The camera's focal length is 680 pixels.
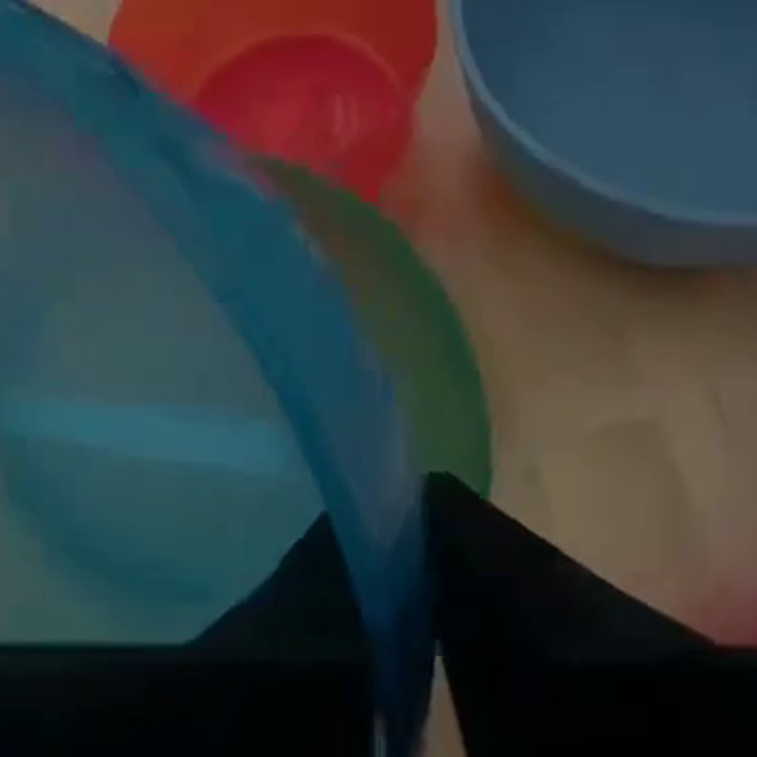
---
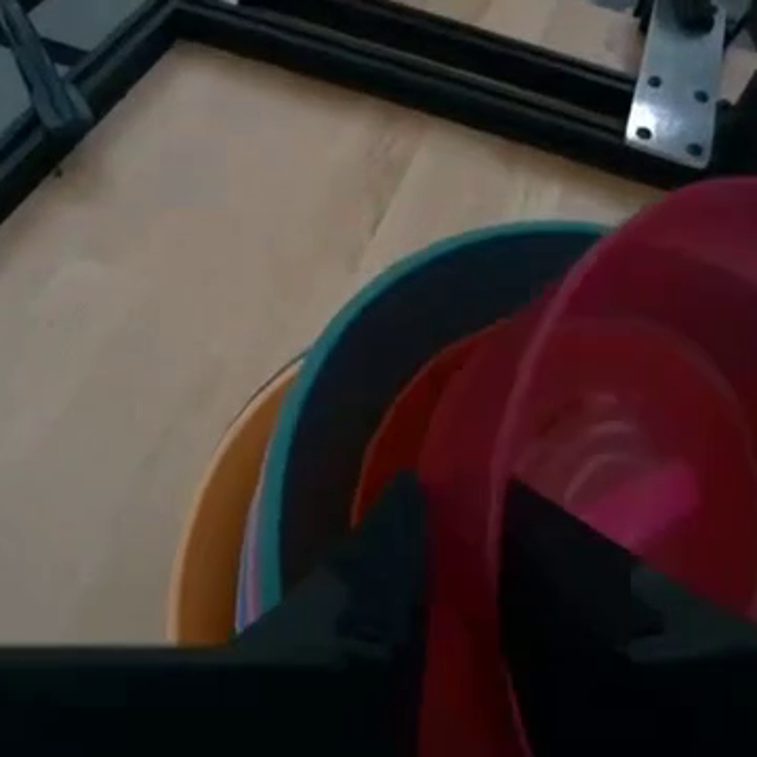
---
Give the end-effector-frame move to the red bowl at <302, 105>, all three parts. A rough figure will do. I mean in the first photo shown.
Estimate: 3 cm to the left, 7 cm up and 21 cm forward.
